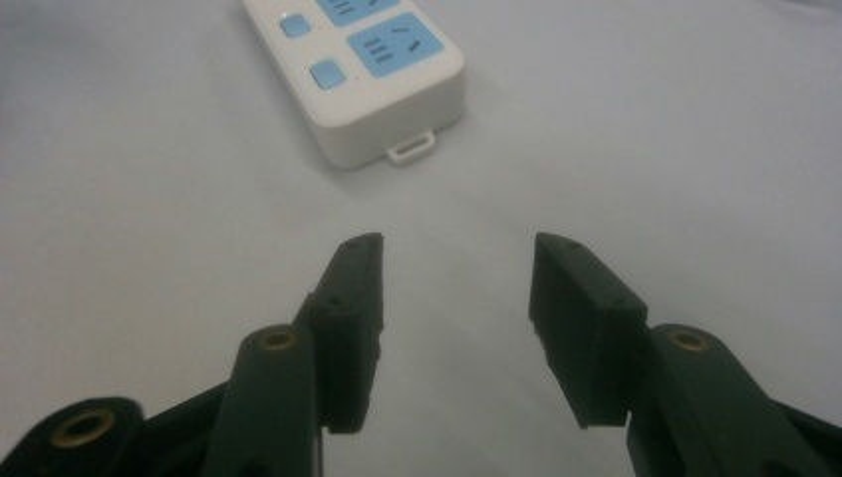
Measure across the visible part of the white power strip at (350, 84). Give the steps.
True size ≈ 7.5 cm
Opposite edges: (288, 84), (463, 84)
Apparent size = 463 - 288 = 175 px
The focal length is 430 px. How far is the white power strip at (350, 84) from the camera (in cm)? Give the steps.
Depth = focal length * true size / apparent size = 430 * 7.5 / 175 = 18.4 cm
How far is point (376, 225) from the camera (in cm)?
18.1
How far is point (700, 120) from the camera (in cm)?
19.2
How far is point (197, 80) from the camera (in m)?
0.24
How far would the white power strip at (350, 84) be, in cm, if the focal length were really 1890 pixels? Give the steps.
Depth = focal length * true size / apparent size = 1890 * 7.5 / 175 = 81.0 cm
